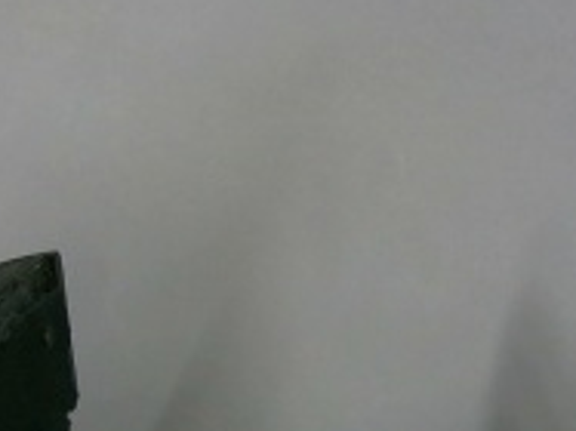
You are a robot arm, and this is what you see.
straight-line distance the surface at (321,20) to the surface at (491,330)	0.09 m
the surface at (491,330) distance from viewpoint	0.13 m
sensor-to-surface at (78,281) distance	0.13 m
the surface at (78,281) to the surface at (328,343) dist	0.05 m
